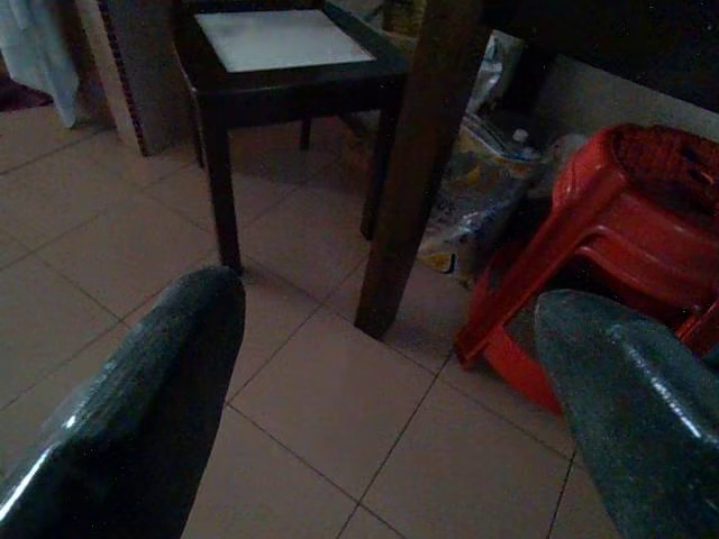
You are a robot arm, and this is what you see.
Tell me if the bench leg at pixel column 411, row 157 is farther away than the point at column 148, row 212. no
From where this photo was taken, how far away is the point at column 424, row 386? 0.852 metres
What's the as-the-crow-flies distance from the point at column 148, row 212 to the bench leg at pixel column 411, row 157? 0.690 metres
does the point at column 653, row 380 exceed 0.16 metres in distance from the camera no
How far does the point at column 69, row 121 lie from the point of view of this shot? 1.149 metres
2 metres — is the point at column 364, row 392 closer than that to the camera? yes
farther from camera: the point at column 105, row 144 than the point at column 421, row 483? yes
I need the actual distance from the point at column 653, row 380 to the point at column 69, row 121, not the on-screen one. 1.390 metres
